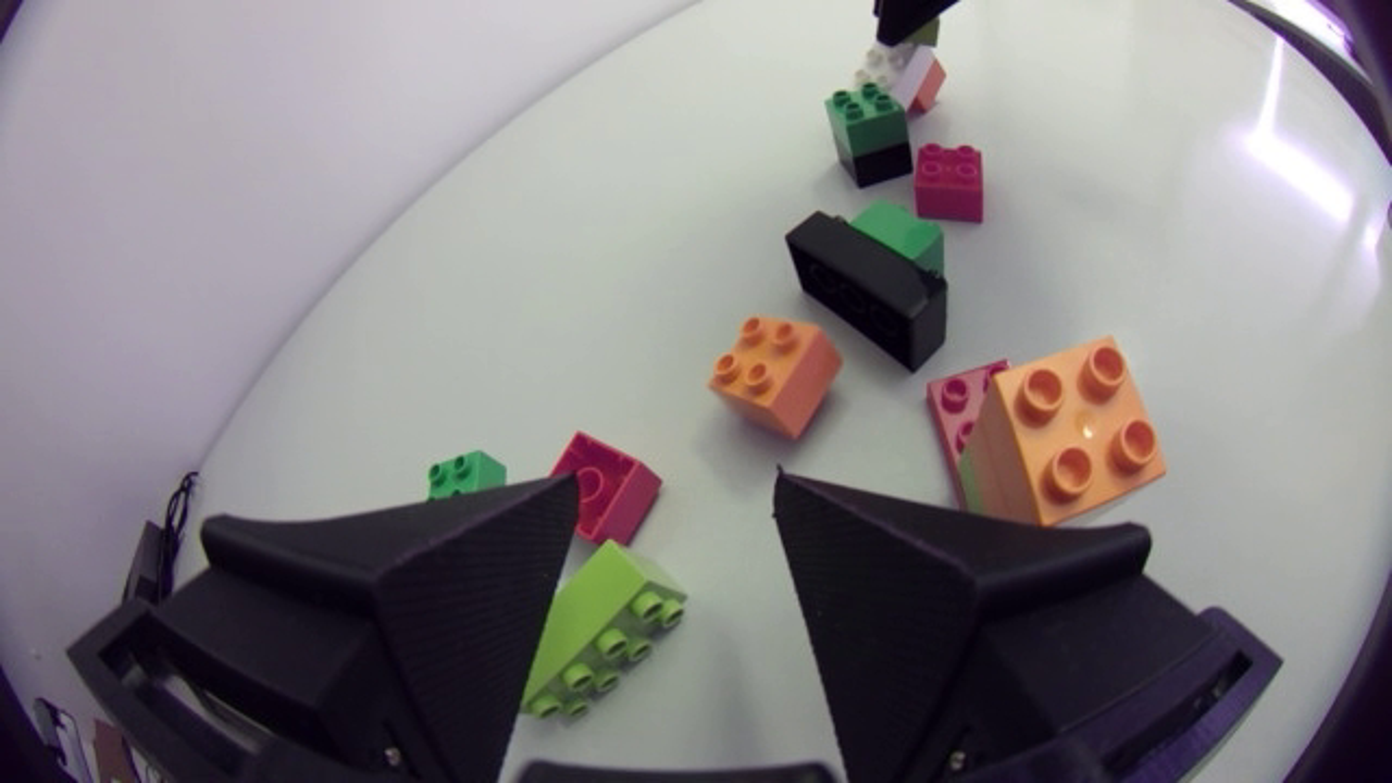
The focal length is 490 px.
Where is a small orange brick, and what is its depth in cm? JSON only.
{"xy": [775, 373], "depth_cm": 15.3}
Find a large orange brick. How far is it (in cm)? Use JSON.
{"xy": [1066, 429], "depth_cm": 6.8}
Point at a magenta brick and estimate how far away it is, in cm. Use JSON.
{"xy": [605, 488], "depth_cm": 16.4}
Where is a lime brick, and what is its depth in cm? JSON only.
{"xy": [603, 631], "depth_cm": 12.3}
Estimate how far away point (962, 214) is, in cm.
18.4
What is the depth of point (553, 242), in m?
0.307
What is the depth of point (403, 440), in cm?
25.8
